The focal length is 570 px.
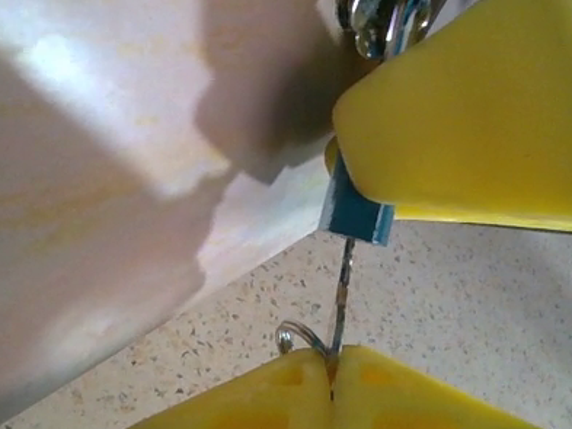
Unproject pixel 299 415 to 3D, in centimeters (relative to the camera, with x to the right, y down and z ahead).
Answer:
(0.2, 2.5, 7.2)

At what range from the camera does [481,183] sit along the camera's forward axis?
0.236ft

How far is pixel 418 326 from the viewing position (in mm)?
287

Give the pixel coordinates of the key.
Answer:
(342, 291)

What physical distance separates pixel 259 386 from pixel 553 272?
389 mm

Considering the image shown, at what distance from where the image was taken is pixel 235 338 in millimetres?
219

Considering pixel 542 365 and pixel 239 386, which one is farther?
pixel 542 365

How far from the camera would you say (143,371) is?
0.192 m

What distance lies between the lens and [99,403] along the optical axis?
18.0cm

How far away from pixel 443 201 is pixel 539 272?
361 millimetres

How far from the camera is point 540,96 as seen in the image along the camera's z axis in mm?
67

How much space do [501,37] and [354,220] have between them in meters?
0.033

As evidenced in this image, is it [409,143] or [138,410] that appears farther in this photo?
[138,410]

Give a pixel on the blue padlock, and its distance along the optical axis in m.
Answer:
[352, 213], 0.083 m

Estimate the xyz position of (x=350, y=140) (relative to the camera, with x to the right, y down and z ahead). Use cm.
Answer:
(0.9, -1.1, 8.0)

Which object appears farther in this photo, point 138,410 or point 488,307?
point 488,307

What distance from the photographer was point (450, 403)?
72 millimetres

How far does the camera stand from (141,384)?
19.0cm

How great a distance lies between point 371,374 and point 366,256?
20.6 centimetres
